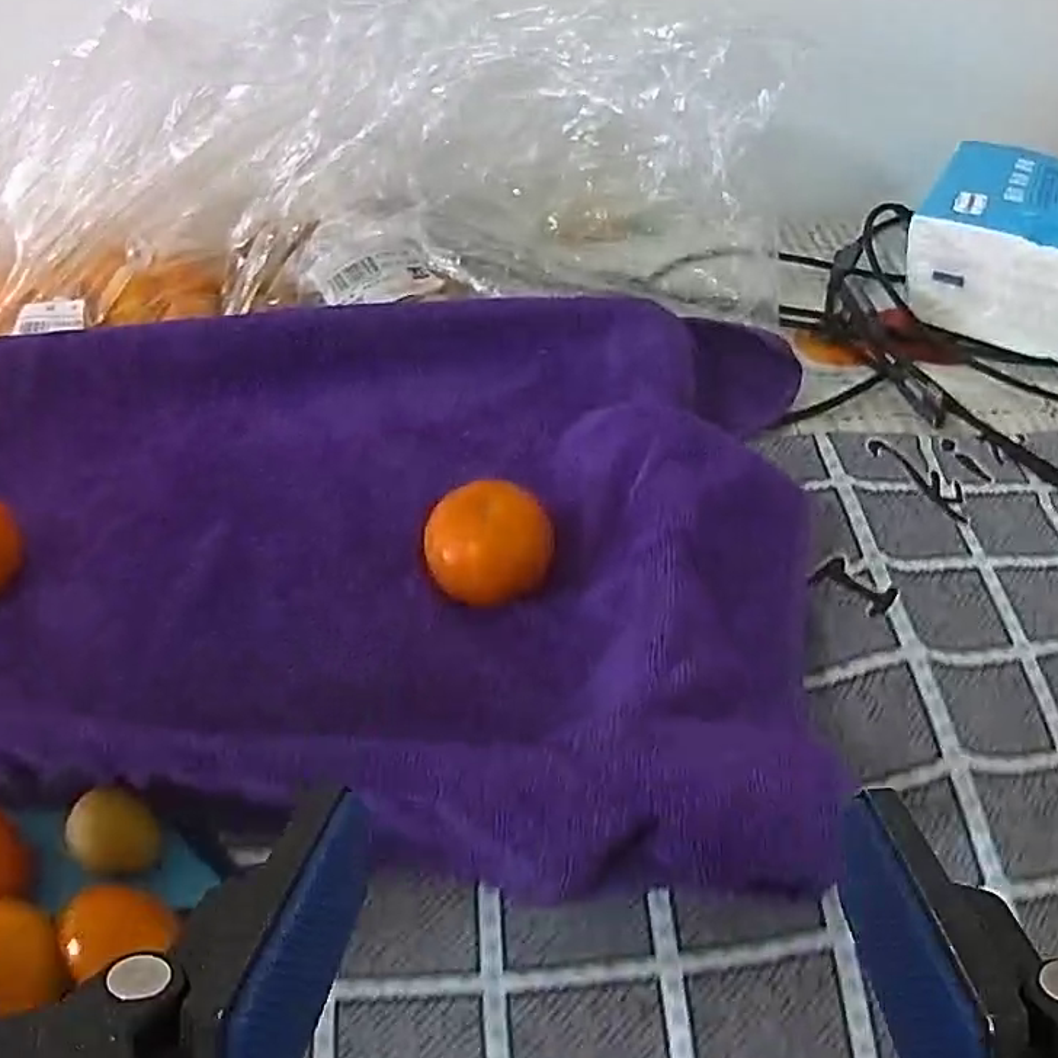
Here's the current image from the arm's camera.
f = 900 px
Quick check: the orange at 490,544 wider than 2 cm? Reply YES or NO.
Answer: YES
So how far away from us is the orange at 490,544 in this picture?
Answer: 26.2 cm
